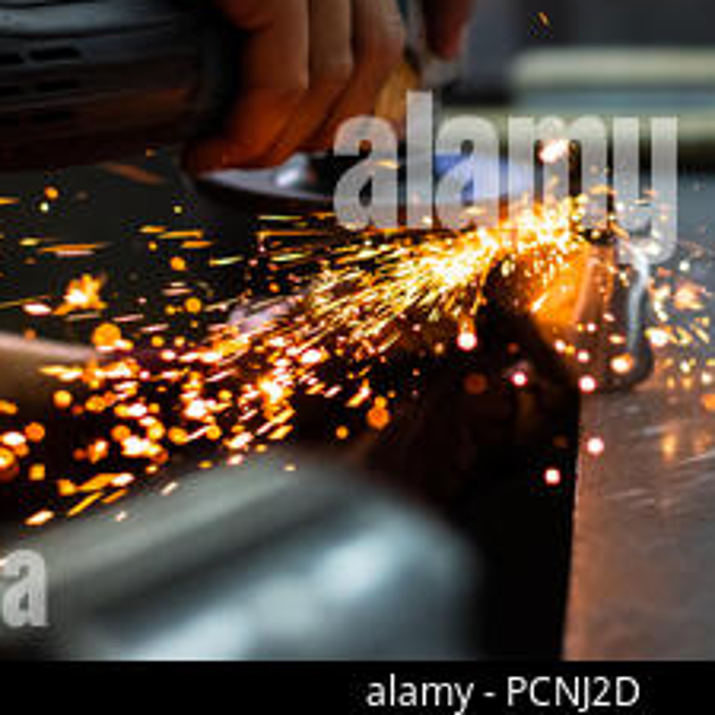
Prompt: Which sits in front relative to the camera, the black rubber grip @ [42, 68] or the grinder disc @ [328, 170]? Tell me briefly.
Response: The black rubber grip, I think.

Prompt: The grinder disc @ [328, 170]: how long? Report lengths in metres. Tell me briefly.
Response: My estimate is 0.131 meters.

